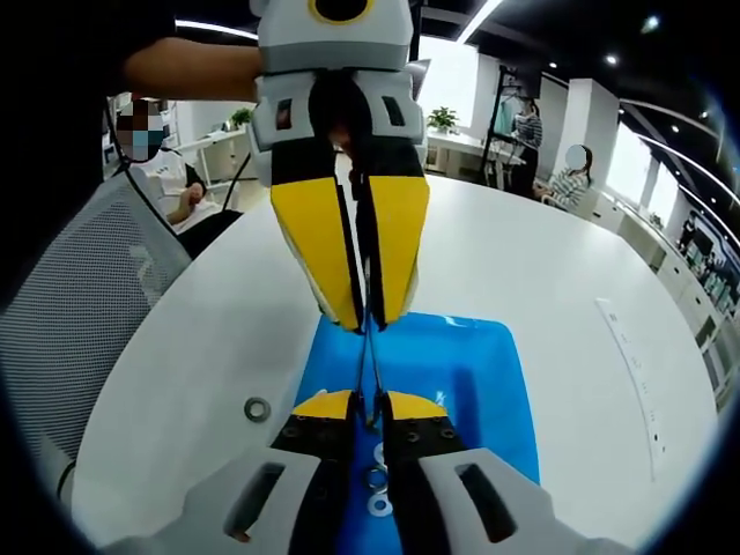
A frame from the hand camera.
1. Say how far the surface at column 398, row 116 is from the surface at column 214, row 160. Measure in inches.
146.8 inches
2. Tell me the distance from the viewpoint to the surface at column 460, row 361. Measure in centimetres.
16.7 centimetres
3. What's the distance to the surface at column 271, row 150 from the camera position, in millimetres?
74 millimetres
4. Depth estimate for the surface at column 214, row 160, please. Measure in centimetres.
258.9 centimetres
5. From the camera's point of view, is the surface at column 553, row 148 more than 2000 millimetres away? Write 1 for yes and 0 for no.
1
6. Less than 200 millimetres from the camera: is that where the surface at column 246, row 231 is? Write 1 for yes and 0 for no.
0
